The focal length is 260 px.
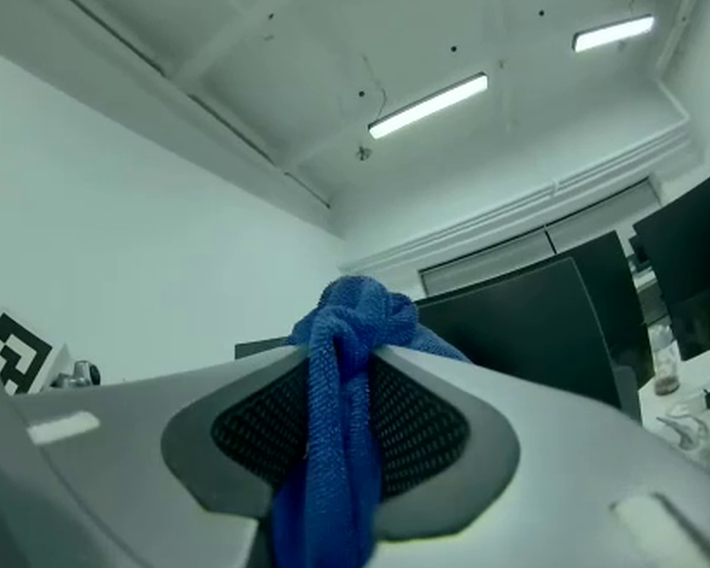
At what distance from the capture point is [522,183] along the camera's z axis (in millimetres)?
2683

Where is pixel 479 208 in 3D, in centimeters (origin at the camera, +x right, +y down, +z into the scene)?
(154.1, -88.0, 293.3)

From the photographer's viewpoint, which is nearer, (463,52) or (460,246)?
(463,52)

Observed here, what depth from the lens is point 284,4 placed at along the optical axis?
118.4 centimetres

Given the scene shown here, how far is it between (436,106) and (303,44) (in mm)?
1352

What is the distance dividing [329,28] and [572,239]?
3.616 metres

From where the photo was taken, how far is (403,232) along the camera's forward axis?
3.382 metres

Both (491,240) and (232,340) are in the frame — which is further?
(491,240)

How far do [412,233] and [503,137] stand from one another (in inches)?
70.77

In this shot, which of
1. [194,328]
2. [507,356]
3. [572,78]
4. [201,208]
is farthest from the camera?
[572,78]

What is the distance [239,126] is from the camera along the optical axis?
2.373 meters

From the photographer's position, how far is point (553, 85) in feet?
7.068

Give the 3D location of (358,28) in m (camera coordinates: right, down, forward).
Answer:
(0.036, -2.188, 1.578)

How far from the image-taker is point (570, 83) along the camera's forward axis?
6.869 ft

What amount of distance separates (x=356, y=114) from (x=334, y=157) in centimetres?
75.8

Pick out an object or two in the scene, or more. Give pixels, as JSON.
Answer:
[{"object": "cloth", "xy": [339, 475]}]

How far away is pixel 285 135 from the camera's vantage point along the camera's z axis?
8.904ft

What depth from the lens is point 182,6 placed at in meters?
1.033
